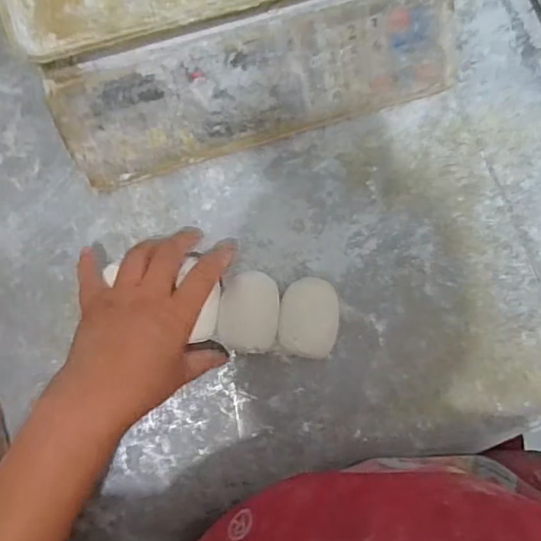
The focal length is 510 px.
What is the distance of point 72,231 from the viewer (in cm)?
45.4

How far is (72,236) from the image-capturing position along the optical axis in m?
0.45

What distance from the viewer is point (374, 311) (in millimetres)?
449

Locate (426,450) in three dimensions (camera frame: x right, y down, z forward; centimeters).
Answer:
(13.4, 15.3, 43.9)

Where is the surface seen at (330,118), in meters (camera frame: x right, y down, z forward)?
(0.054, -0.134, 0.443)

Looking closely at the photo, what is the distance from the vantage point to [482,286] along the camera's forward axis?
441mm

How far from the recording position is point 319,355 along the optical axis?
0.41 meters

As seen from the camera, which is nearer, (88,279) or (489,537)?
(489,537)

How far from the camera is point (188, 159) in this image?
441 millimetres

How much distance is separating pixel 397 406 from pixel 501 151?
24.6 centimetres

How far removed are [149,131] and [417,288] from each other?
26.1 cm

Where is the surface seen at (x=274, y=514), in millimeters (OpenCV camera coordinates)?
(4, 153, 335)

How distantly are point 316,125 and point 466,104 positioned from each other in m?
0.14

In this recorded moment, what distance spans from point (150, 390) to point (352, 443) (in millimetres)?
185

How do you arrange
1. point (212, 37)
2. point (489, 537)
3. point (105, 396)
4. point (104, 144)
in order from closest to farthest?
point (489, 537) < point (105, 396) < point (212, 37) < point (104, 144)

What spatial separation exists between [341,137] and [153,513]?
363 mm

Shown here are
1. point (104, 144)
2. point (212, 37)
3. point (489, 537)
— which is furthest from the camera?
point (104, 144)

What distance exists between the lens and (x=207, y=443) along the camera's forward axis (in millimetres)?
448

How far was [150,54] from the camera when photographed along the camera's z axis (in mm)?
382

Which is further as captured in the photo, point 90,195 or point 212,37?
point 90,195

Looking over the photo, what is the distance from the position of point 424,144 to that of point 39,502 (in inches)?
15.37

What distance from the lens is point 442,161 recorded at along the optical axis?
0.45 meters
